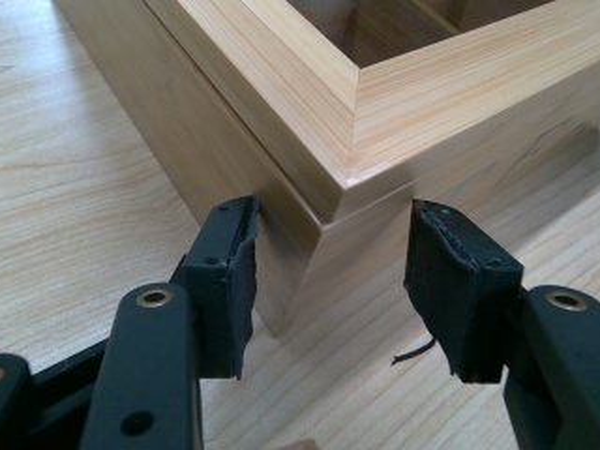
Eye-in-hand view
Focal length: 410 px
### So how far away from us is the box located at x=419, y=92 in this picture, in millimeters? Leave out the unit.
87

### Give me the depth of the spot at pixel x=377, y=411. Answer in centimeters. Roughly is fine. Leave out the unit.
14

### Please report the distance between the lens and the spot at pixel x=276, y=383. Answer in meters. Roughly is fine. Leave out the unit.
0.14

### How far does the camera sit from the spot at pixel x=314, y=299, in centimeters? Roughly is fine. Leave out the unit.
12

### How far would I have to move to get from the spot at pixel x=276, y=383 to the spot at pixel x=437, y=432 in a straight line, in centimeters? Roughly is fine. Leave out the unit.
6

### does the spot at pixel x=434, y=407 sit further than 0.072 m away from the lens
Yes.

